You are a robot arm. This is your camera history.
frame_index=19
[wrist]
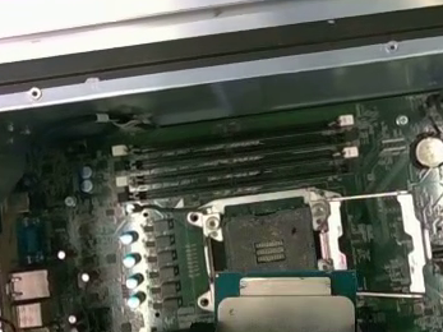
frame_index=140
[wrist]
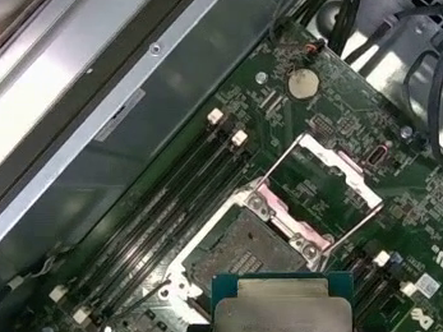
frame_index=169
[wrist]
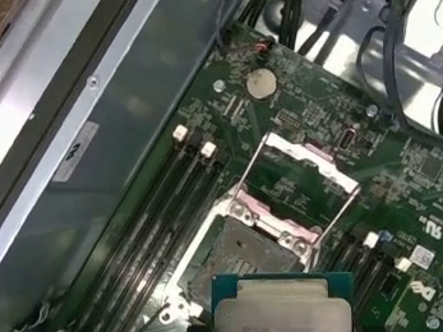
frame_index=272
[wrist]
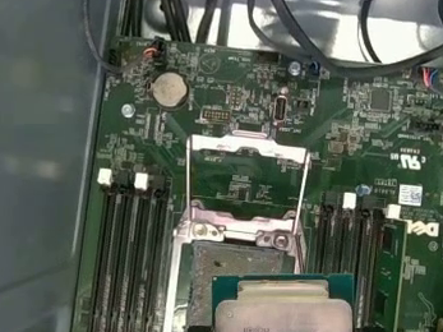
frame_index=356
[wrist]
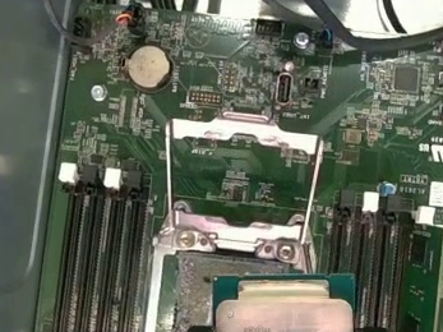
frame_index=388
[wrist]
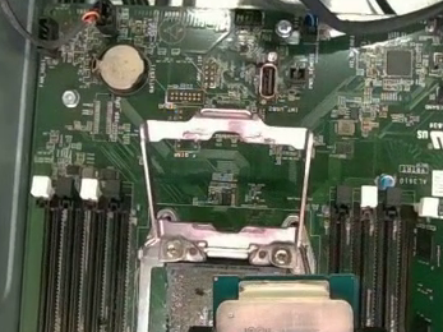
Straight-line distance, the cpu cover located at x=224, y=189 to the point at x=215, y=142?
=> Roughly 21 mm in a straight line.
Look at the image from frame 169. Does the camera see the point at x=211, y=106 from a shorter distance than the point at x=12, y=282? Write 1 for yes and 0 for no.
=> 0
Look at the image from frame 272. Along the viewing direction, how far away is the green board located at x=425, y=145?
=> 285 mm.
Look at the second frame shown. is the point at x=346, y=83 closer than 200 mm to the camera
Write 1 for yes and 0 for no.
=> 0
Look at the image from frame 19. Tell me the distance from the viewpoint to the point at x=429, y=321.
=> 324 mm or so.
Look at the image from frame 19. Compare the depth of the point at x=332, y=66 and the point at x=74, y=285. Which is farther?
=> The point at x=74, y=285, by depth.
